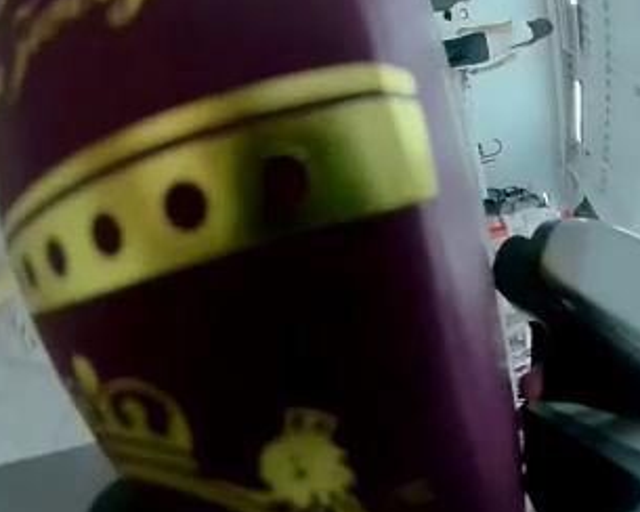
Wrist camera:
### Say the depth of the spot at [634, 137]. In feet, please. A rough figure will do.
9 ft

### Which is at less depth: the spot at [584, 89] or the spot at [540, 126]?
The spot at [584, 89]

### In this picture, how far from the camera is the spot at [638, 194]? In feet, please. A rough figure will do.
10 ft

### Work out how far the spot at [634, 137] is from the spot at [584, 89]. In feet, please. A rough figure will do.
5 ft

### Where along the depth axis is the spot at [603, 210], counting from the camera? In feet, please. A rough figure will do.
14 ft

### Not the pixel distance, the real one: how far is the spot at [483, 110] from the spot at [638, 194]? In feet, please. A rough figure will do.
10 ft

### Depth estimate for the spot at [483, 110], please. In feet, please. A rough figure will do.
16 ft

### Checking: how far is the spot at [517, 150] from my camera right now? In feet, please. A rough figure will do.
16 ft

